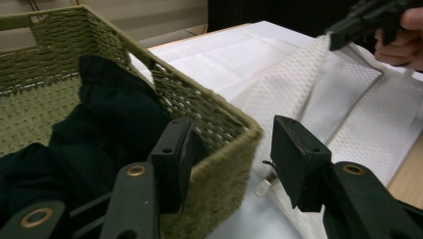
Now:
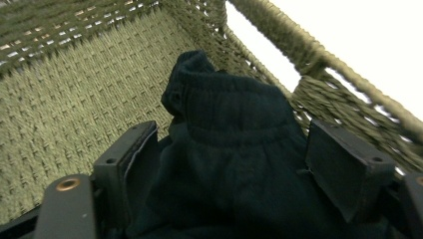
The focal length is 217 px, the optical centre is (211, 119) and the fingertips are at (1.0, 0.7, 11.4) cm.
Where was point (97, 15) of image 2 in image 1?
[57, 69]
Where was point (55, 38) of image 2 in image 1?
[22, 82]
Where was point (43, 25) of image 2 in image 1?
[16, 72]
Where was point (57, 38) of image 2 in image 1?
[24, 82]
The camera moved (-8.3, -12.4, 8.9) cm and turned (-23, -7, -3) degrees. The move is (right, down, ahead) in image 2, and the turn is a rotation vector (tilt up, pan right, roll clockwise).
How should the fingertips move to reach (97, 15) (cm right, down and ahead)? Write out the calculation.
Match in image 1: (57, 69)
Lens distortion: small
With the camera's turn undone = (57, 69) rotated by (23, 7, 3) degrees = (74, -38)
Parallax in y = -38 - 15 = -53 px
Pixels from centre = -38 - 119 = -157 px
Depth = (focal length · move down - pixels from centre · move ahead) / parallax = (217 · (-12.4) - (-157) · 8.9) / (-53) = (-2690.8 - (-1397.3)) / (-53) = -1293.5 / (-53) = 24.4 cm
Right of the camera ≈ -13.0 cm
Down from the camera ≈ -11.8 cm
From the fingertips = (right, down, depth) - fingertips = (-13.0, -11.8, 24.4) - (1.0, 0.7, 11.4) = (-14.0, -12.5, 13.0) cm
Between the fingers? no
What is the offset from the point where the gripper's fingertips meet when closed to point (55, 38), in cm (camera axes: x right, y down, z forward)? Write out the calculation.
Match in image 1: (22, 82)
Lens distortion: small
With the camera's turn undone = (22, 82) rotated by (23, 7, 3) degrees = (43, -21)
Parallax in y = -21 - 38 = -59 px
Pixels from centre = -21 - 119 = -140 px
Depth = (focal length · move down - pixels from centre · move ahead) / parallax = (217 · (-12.4) - (-140) · 8.9) / (-59) = (-2690.8 - (-1246)) / (-59) = -1444.8 / (-59) = 24.5 cm
Right of the camera ≈ -17.9 cm
Down from the camera ≈ -9.3 cm
From the fingertips = (right, down, depth) - fingertips = (-17.9, -9.3, 24.5) - (1.0, 0.7, 11.4) = (-18.9, -10.0, 13.1) cm
Between the fingers? no
